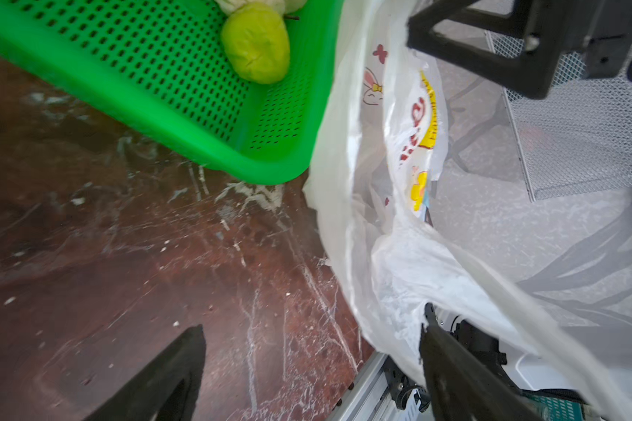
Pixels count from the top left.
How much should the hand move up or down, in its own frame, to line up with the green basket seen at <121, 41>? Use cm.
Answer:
10.5 cm up.
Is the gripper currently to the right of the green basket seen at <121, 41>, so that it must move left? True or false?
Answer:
True.
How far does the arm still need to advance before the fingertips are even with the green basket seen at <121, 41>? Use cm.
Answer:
18.5 cm.
